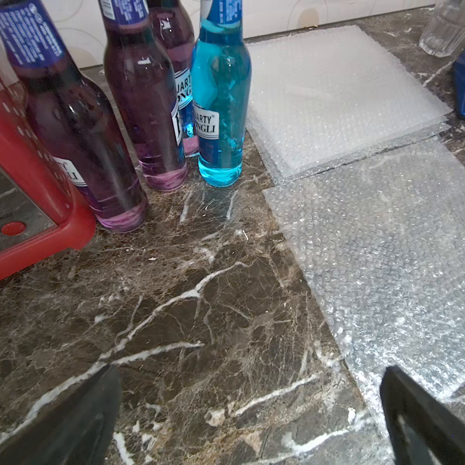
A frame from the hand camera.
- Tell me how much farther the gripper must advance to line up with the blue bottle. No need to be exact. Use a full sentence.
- To be level with the blue bottle, the gripper must still advance 7 inches.
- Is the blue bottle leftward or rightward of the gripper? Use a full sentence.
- To reach the blue bottle, the hand has to go left.
